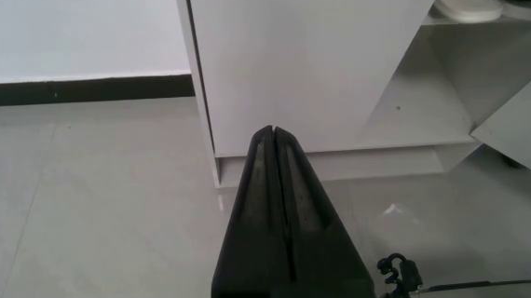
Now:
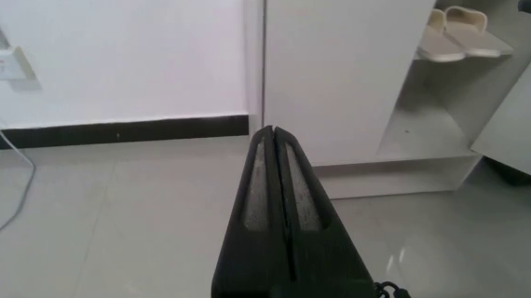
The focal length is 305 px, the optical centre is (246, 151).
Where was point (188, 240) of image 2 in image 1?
[132, 229]
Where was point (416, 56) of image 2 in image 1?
[421, 17]
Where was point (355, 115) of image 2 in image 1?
[328, 98]
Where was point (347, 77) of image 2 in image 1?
[317, 52]
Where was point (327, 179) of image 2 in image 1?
hidden
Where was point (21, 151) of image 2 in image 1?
out of view
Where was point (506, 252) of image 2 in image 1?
[490, 252]
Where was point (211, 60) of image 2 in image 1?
[155, 6]
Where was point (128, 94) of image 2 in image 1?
[56, 47]
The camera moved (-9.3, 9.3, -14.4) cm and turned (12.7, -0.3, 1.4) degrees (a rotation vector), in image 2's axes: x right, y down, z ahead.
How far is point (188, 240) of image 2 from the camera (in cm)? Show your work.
Same point in image 1: (132, 229)
Lens distortion: small
Corrected for the turn = (132, 229) rotated by (-12.7, 0.3, -1.4) degrees = (127, 310)
Shift in y = 310 - 240 = 70 px
Pixels from centre = 310 - 151 = 159 px
Depth = (focal length * move down - pixels from centre * move ahead) / shift = (305 * 9.3 - 159 * (-14.4)) / 70 = (2836.5 - (-2289.6)) / 70 = 5126.1 / 70 = 73.2 cm
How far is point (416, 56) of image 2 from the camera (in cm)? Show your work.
Same point in image 1: (421, 17)
Lens distortion: small
Corrected for the turn = (421, 17) rotated by (-12.7, 0.3, -1.4) degrees = (409, 87)
Shift in y = 87 - 56 = 31 px
Pixels from centre = 87 - 151 = -64 px
Depth = (focal length * move down - pixels from centre * move ahead) / shift = (305 * 9.3 - (-64) * (-14.4)) / 31 = (2836.5 - 921.6) / 31 = 1914.9 / 31 = 61.8 cm
